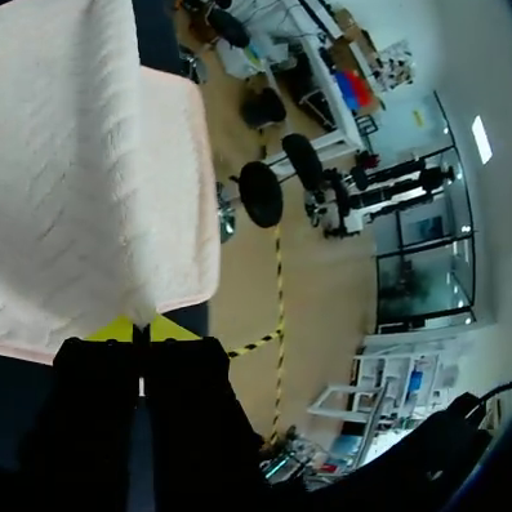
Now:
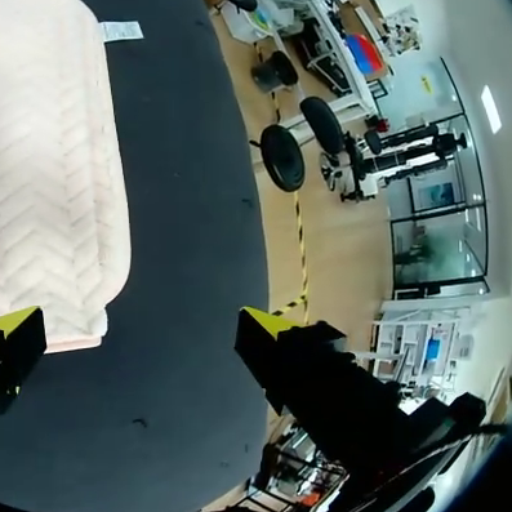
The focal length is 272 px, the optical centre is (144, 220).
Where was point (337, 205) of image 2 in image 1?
[319, 242]
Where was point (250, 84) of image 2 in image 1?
[239, 120]
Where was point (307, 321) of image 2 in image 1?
[282, 355]
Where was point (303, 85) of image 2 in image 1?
[292, 122]
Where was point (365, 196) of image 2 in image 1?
[349, 232]
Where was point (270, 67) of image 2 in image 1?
[258, 104]
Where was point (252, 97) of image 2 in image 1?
[239, 133]
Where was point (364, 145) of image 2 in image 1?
[350, 181]
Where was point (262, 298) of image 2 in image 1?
[198, 323]
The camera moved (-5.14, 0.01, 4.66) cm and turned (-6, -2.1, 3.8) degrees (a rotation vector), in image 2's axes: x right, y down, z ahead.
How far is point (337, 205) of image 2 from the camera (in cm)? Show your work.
Same point in image 1: (319, 242)
Lens distortion: too large to triangulate
Depth by eye ≈ 187.8 cm
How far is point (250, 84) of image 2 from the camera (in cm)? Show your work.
Same point in image 1: (239, 120)
Lens distortion: too large to triangulate
Depth by eye ≈ 153.2 cm
